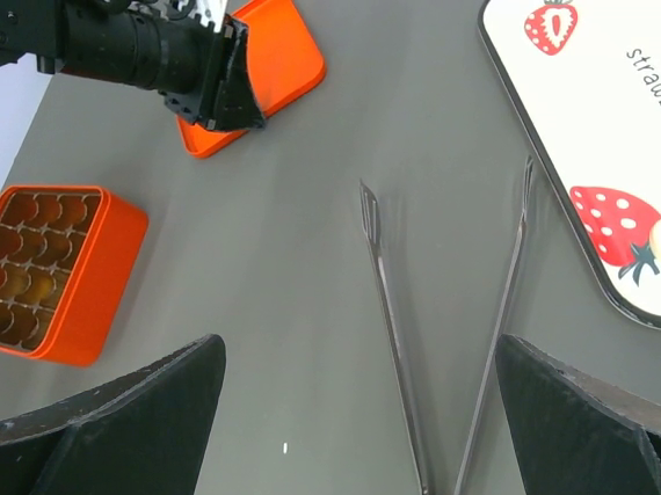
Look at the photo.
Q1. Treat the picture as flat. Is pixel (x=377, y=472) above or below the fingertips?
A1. Below

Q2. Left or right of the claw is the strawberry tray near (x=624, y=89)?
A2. Right

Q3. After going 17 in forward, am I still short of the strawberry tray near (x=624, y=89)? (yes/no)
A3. No

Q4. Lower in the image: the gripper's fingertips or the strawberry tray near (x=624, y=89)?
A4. The gripper's fingertips

